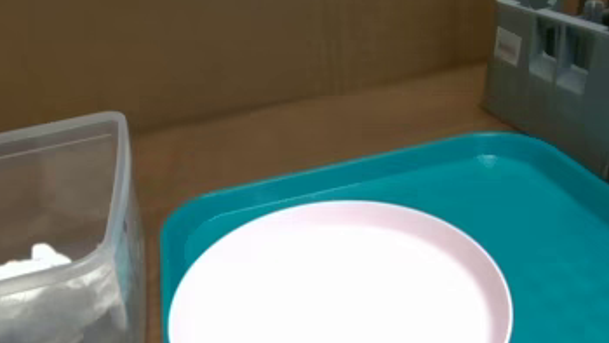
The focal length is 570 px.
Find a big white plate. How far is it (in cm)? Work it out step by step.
Location: (341, 310)
Endpoints: (169, 325), (510, 325)
Apparent size = 510 - 169 = 341 px
True size: about 18.0 cm
Depth = focal length * true size / apparent size = 570 * 18.0 / 341 = 30.1 cm
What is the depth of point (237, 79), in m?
0.603
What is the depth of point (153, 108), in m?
0.610
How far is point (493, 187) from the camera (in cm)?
41.7
